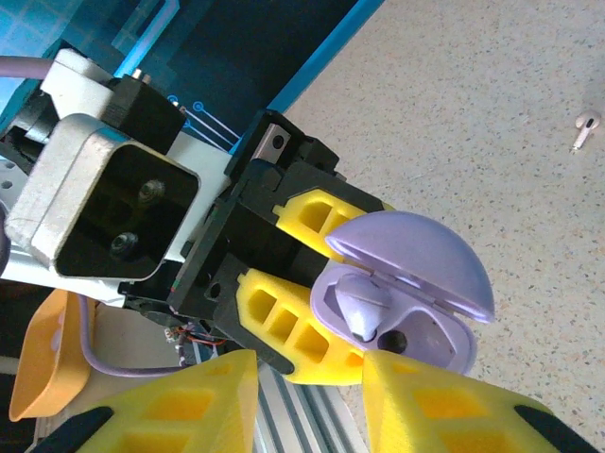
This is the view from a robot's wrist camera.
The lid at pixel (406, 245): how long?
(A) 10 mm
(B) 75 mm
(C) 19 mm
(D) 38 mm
D
